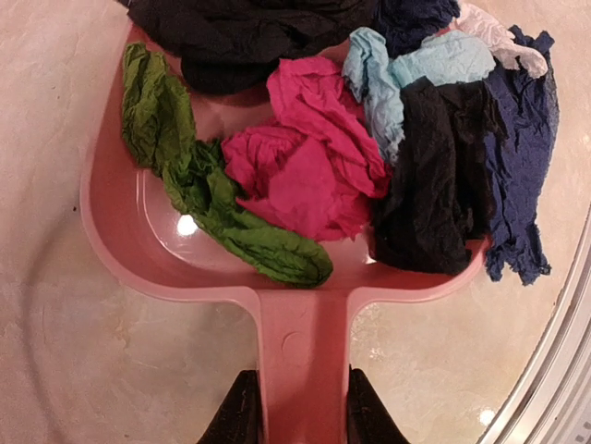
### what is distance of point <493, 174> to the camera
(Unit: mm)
91

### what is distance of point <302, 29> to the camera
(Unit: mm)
94

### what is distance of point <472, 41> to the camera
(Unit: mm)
102

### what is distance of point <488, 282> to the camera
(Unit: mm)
129

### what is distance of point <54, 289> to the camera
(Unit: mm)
109

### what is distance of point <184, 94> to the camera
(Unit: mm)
93

